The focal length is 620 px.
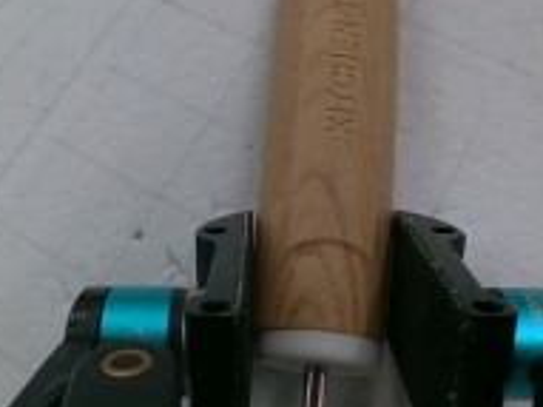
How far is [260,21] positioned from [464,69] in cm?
4.4

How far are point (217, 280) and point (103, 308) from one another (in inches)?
0.57

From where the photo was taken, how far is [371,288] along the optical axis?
0.084 meters

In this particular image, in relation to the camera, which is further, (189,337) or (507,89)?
(507,89)

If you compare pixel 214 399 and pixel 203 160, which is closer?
pixel 214 399

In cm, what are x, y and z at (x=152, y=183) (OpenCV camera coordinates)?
(-2.3, -0.4, 12.1)

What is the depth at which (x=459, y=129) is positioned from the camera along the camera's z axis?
0.123m

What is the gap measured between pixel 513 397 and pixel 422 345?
0.012 m

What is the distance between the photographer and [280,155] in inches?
3.65

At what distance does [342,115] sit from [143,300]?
0.130 ft

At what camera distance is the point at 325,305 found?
8.1 cm

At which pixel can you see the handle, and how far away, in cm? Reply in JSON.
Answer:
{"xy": [331, 166], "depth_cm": 8.9}

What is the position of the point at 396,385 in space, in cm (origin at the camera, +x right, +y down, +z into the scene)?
(2.2, 3.2, 10.6)

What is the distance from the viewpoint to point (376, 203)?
0.293ft

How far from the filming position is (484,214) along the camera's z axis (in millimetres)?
117

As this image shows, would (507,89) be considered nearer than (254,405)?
No

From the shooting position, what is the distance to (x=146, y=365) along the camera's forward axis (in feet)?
0.211

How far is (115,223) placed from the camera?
119 mm
